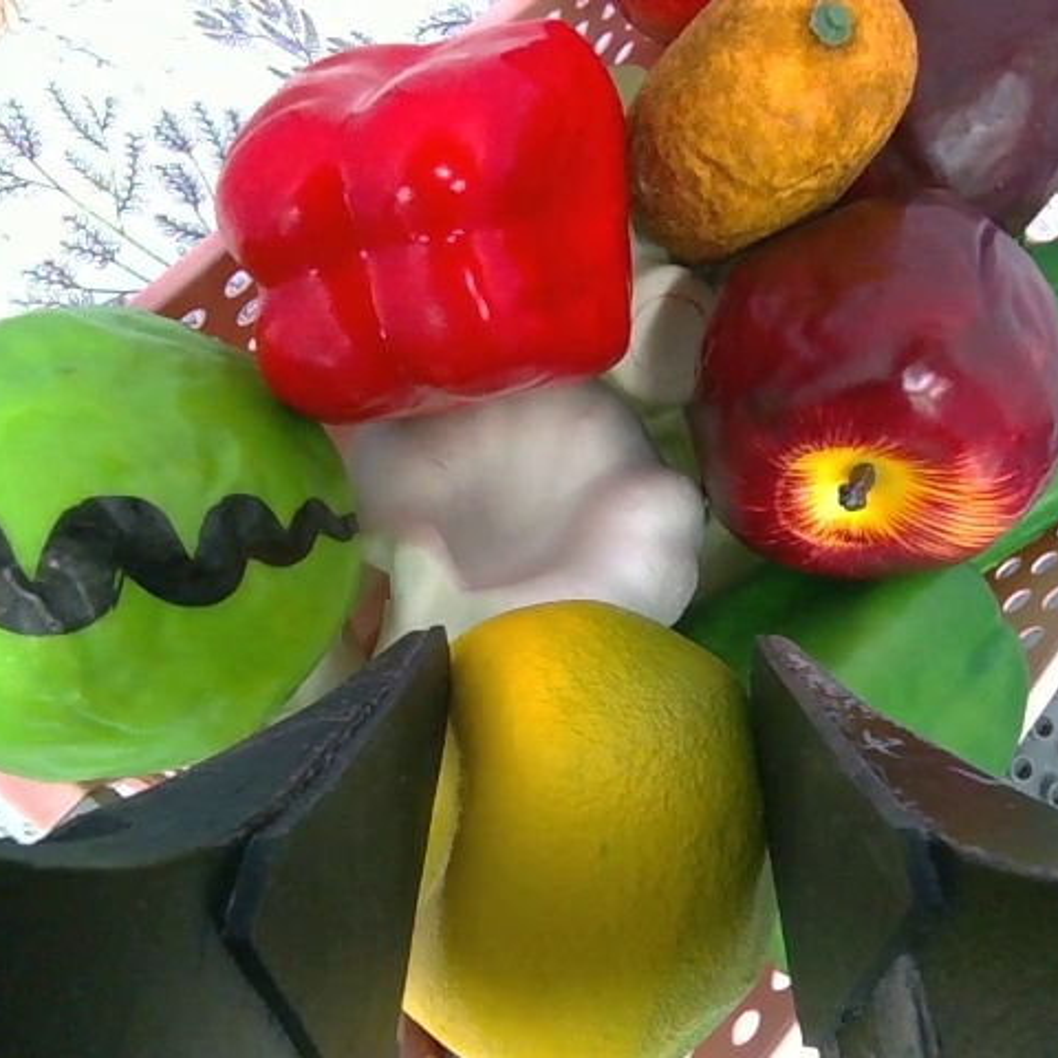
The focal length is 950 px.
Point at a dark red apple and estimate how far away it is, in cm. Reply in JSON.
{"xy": [882, 406], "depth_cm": 16.7}
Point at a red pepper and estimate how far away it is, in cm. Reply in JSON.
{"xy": [422, 186], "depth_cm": 13.4}
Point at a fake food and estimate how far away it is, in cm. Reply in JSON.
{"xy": [78, 563], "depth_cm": 13.0}
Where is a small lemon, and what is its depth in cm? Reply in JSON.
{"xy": [596, 902], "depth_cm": 11.0}
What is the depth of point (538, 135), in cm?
14.8
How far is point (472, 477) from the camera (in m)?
0.193
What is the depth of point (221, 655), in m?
0.144
